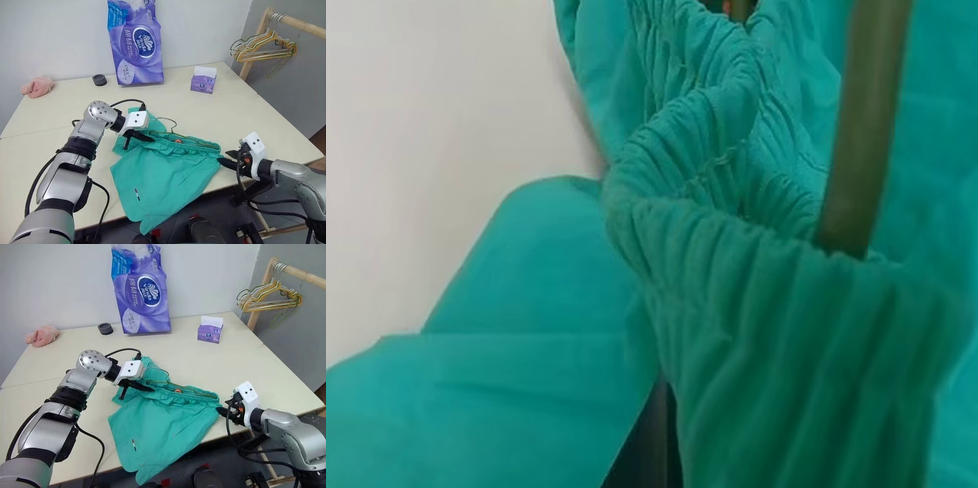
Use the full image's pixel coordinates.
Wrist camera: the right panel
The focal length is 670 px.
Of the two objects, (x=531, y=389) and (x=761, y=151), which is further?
(x=531, y=389)

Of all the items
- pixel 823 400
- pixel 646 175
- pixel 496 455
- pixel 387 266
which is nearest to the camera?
pixel 823 400

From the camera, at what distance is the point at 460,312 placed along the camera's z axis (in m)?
0.163

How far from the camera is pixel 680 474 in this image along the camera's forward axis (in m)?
0.063

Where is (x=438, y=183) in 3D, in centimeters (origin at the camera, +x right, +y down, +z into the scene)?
(-6.0, -1.7, 19.5)

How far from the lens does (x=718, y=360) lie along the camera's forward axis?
60mm

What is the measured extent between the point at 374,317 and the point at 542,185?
5.8 centimetres

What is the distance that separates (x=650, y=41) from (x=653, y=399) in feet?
0.212

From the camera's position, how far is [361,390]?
0.151 m

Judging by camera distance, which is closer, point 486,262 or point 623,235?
point 623,235

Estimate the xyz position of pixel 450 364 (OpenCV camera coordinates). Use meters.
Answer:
(-0.045, 0.027, 0.151)

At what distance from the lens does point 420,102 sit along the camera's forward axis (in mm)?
206

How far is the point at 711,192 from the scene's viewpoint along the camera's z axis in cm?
7.9

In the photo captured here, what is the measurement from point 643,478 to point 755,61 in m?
0.060

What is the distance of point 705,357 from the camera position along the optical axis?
0.061m

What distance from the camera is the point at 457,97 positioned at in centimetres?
20.4

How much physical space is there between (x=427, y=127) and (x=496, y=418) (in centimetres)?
9.8
